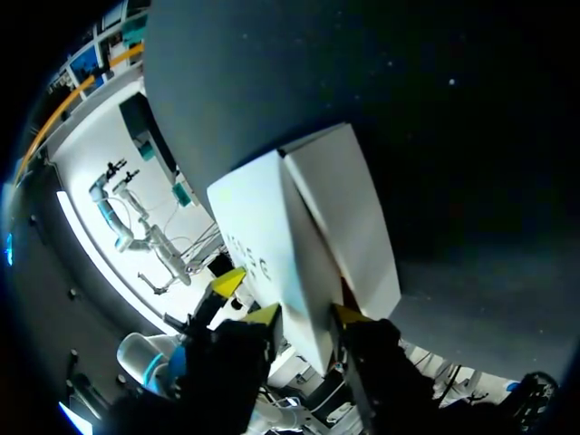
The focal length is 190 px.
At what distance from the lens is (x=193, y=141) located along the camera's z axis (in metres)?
0.265

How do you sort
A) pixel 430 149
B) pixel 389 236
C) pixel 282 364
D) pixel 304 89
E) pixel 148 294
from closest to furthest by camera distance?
pixel 430 149
pixel 304 89
pixel 389 236
pixel 148 294
pixel 282 364

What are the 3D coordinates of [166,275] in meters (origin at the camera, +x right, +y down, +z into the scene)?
(-2.187, 0.698, 2.405)

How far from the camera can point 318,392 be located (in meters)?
1.109

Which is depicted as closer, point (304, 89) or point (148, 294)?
point (304, 89)

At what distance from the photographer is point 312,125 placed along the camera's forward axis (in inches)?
3.81

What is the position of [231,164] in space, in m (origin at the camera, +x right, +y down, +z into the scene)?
(-0.088, -0.083, 0.211)

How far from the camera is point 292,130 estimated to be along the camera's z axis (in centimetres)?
11.0

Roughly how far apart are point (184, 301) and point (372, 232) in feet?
11.320

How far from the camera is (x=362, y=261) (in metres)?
0.090

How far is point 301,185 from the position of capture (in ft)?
0.221

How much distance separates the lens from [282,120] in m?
0.109

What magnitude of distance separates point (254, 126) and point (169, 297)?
10.916 ft

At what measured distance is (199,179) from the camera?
1.331 ft

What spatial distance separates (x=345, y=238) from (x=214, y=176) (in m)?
0.294

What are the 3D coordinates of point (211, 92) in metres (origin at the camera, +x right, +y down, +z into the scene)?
(-0.091, -0.138, 0.134)

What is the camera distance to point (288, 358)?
377.1 cm

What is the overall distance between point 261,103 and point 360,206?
0.099 metres

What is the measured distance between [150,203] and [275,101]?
309.2 cm

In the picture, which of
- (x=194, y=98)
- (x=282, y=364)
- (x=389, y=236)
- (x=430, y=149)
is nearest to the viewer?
(x=430, y=149)

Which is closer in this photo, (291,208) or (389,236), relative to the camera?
(291,208)

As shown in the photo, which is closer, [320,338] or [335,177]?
[335,177]

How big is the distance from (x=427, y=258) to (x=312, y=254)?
0.247 feet
